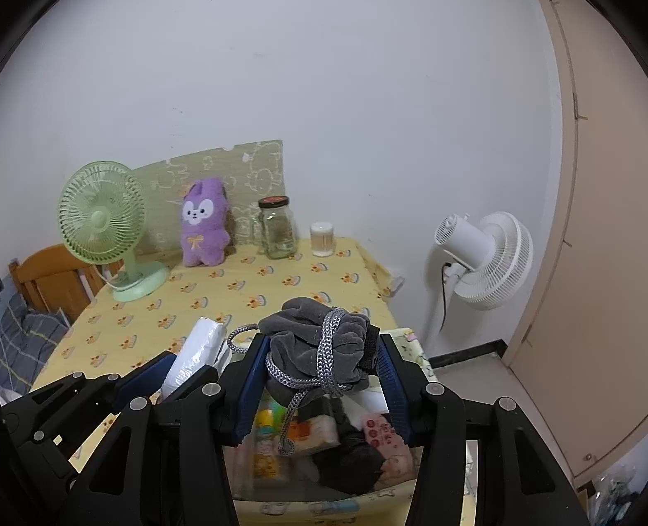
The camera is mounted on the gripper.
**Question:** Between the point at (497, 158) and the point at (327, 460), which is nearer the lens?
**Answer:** The point at (327, 460).

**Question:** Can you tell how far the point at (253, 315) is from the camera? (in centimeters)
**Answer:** Around 41.6 cm.

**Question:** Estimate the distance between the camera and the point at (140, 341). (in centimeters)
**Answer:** Around 34.8 cm.

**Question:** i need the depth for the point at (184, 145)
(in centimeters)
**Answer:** Around 55.0 cm.

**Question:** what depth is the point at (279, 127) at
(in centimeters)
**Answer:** Around 57.1 cm.

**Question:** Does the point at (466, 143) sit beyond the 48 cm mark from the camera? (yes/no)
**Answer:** Yes.

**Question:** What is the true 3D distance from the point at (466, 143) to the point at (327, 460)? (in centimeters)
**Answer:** Around 81.6 cm.

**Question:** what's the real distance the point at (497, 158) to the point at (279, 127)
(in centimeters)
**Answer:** Around 67.9 cm.

